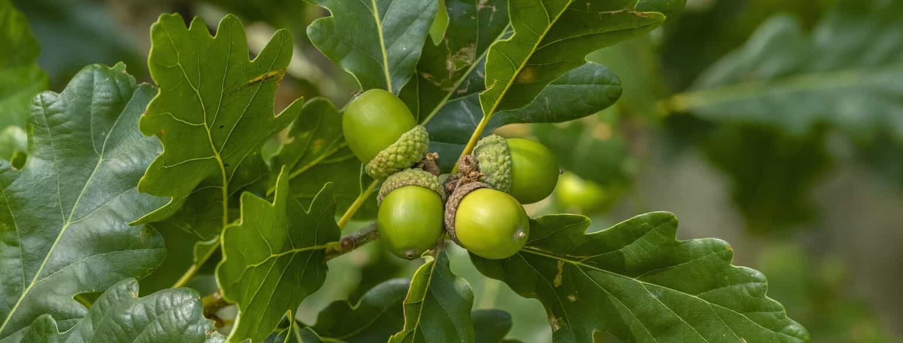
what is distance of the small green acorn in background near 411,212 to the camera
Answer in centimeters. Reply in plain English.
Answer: In camera coordinates, the small green acorn in background near 411,212 has a depth of 25.8 cm.
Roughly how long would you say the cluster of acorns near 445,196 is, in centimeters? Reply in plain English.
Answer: In the real world, the longest dimension of the cluster of acorns near 445,196 is about 4.9 cm.
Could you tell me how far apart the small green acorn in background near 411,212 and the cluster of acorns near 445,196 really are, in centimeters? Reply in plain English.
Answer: The distance separating the small green acorn in background near 411,212 and the cluster of acorns near 445,196 is roughly 1.7 cm.
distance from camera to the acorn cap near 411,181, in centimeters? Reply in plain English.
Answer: From the viewpoint of this photo, the acorn cap near 411,181 is 26.7 cm away.
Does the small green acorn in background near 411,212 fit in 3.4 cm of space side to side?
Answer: yes
